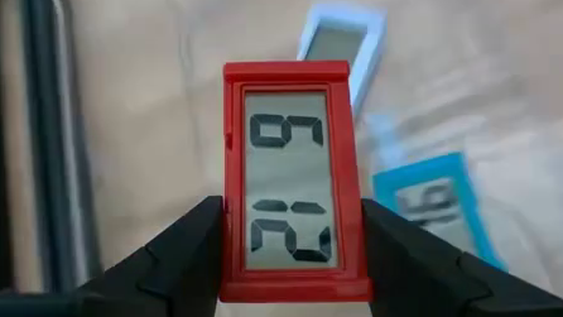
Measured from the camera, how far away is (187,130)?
0.220 meters

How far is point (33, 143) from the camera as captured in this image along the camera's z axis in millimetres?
223

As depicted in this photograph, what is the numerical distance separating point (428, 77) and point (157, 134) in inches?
5.64

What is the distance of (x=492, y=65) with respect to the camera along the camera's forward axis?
19.0 centimetres

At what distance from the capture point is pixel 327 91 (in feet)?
0.379

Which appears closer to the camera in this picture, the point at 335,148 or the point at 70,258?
the point at 335,148

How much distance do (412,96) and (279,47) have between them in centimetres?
7.2

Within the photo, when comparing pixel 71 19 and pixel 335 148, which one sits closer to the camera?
pixel 335 148

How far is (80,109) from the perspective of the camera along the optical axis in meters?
0.241

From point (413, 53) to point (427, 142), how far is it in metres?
0.044

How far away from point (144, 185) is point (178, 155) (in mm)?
25

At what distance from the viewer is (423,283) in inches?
2.81

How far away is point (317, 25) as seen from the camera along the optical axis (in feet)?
0.699

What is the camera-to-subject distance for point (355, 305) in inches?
7.10

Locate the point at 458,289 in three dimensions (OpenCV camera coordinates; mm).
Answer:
(26, 19, 63)

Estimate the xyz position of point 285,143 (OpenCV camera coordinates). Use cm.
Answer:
(0.1, -0.4, 11.0)

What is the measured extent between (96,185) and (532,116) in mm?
219

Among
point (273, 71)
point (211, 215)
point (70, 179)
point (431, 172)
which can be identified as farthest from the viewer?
point (70, 179)

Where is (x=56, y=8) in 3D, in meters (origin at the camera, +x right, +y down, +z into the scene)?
(-0.147, -0.098, 0.252)

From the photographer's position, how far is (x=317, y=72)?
0.374ft

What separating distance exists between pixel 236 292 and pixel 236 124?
43 millimetres

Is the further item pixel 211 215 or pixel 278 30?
pixel 278 30

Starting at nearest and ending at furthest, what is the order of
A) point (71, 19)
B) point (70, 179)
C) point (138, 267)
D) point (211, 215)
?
point (138, 267), point (211, 215), point (70, 179), point (71, 19)
